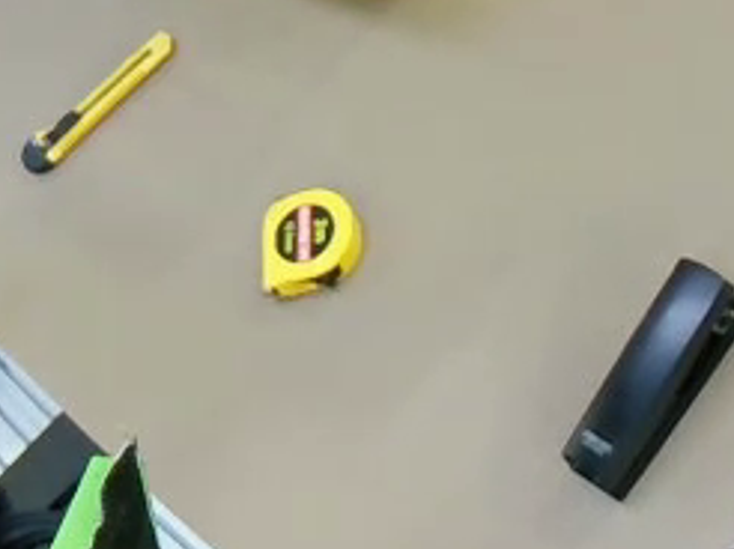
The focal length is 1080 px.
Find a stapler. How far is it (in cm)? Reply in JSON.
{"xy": [660, 374], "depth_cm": 48.7}
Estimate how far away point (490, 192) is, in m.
0.627
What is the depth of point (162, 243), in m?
0.695
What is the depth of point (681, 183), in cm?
58.4
